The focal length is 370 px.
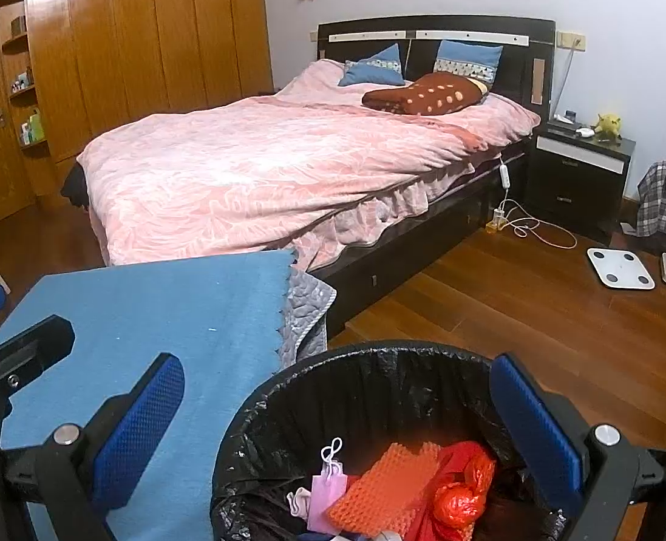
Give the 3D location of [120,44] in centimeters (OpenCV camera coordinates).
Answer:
(-177.8, -185.1, 228.6)

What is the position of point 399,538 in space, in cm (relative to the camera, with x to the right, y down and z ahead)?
(6.6, 27.4, 30.3)

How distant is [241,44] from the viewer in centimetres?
301.4

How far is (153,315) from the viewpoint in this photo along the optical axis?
1.744 ft

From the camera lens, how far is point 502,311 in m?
1.18

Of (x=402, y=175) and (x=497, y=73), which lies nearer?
(x=402, y=175)

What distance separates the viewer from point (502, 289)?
1267 mm

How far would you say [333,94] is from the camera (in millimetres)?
2045

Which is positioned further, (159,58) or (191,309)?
(159,58)

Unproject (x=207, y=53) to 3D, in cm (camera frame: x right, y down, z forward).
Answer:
(-116.4, -197.7, 285.0)

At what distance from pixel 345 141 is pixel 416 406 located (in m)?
0.95

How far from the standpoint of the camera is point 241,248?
2.754 feet

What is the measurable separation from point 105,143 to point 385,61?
1762 mm

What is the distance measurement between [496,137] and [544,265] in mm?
581

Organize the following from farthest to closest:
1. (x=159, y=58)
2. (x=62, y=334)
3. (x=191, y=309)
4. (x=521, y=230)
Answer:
(x=159, y=58) → (x=521, y=230) → (x=191, y=309) → (x=62, y=334)

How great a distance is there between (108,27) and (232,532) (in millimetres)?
3392

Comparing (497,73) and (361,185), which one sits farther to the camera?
(497,73)

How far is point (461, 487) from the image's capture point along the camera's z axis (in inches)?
12.59

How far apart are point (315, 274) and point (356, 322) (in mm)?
283

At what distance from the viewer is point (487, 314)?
1172mm

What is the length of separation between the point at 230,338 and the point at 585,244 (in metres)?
1.63

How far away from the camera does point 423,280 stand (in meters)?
1.36

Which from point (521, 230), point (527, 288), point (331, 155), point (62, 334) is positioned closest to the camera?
point (62, 334)
